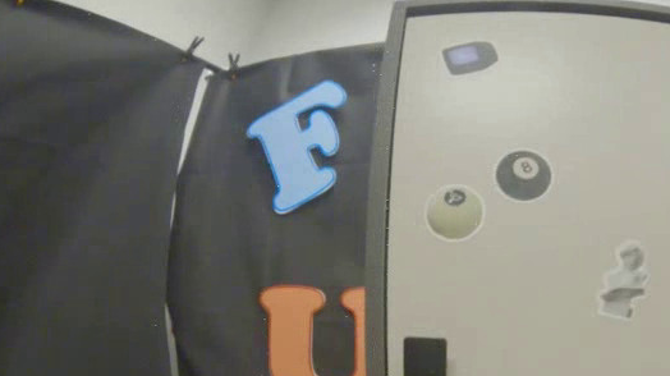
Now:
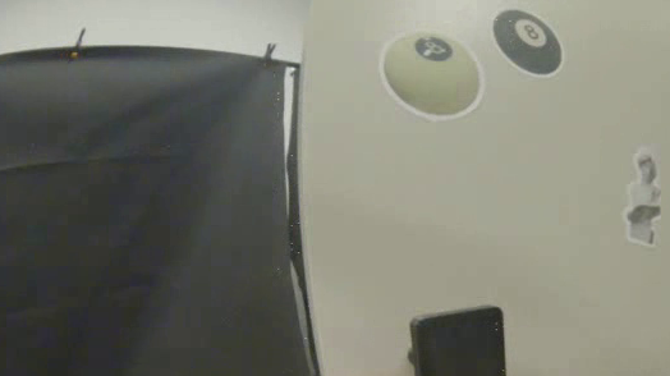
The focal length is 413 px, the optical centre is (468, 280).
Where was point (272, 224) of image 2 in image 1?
[154, 251]
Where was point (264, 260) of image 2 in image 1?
[140, 290]
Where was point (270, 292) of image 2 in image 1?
[143, 326]
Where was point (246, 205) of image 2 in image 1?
[131, 226]
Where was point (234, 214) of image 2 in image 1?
[119, 234]
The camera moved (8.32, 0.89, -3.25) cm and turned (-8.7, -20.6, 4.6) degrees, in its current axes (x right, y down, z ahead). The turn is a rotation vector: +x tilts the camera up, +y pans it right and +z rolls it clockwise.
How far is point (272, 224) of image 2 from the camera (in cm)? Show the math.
In image 1: (154, 251)
Lens distortion: too large to triangulate
Depth ≈ 115.5 cm
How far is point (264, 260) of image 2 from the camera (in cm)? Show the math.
In image 1: (140, 290)
Lens distortion: too large to triangulate
Depth ≈ 113.1 cm
